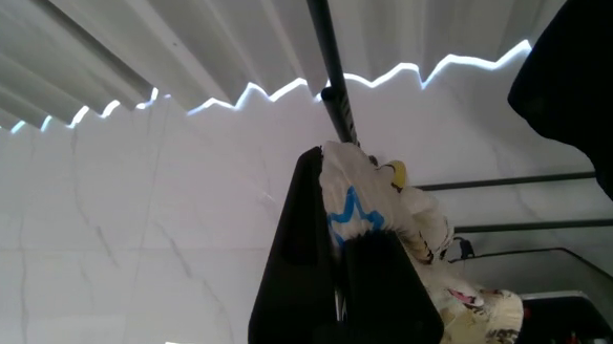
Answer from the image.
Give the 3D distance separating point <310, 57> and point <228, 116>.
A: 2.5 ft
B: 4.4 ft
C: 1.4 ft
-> C: 1.4 ft
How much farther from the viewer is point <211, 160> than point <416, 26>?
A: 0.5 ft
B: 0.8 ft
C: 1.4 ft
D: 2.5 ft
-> B: 0.8 ft
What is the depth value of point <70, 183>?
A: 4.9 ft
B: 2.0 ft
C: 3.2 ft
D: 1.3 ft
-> A: 4.9 ft
